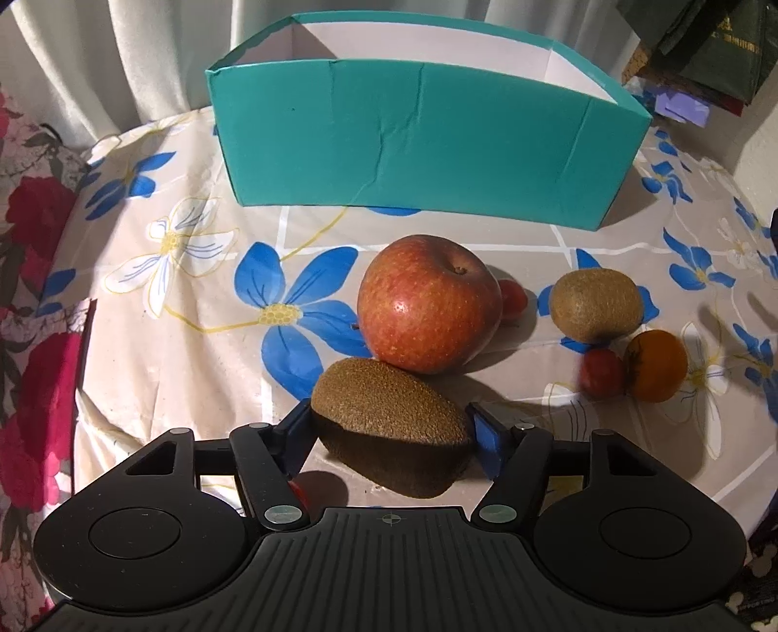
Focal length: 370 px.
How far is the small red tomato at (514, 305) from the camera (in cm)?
20.2
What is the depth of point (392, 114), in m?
0.186
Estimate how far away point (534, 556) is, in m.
0.049
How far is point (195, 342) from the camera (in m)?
0.182
